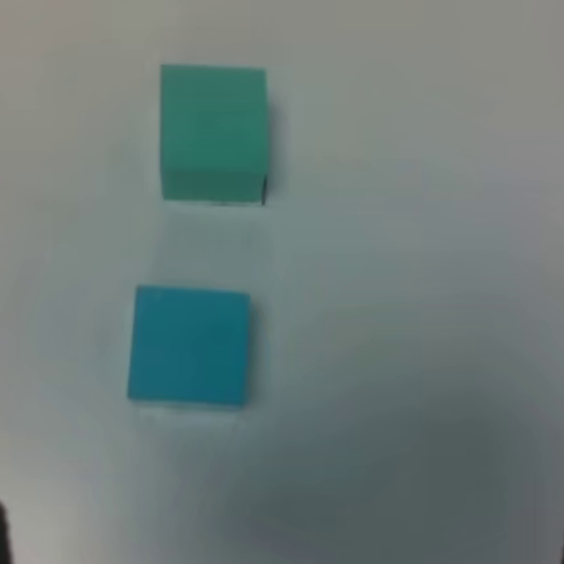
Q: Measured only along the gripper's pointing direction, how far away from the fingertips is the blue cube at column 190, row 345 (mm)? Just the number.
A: 157
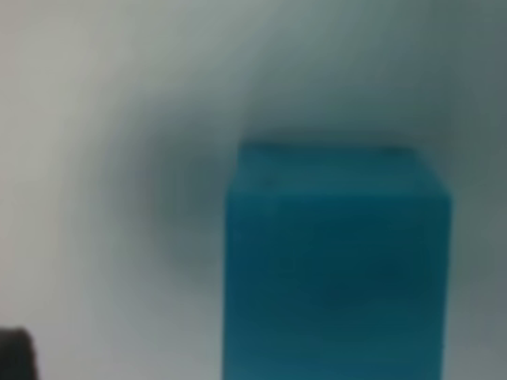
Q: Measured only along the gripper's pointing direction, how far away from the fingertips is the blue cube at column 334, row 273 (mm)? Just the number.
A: 23
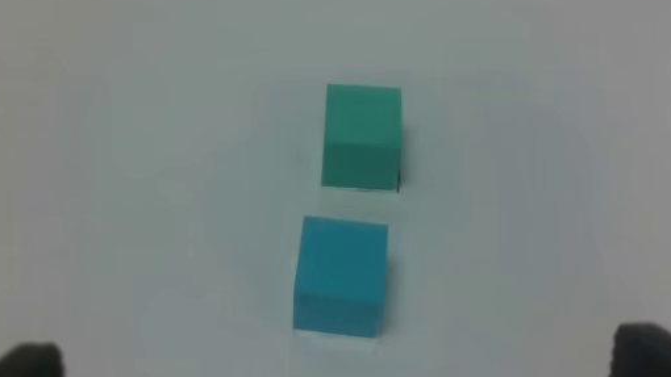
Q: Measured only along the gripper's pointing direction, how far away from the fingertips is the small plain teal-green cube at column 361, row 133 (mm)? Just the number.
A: 285
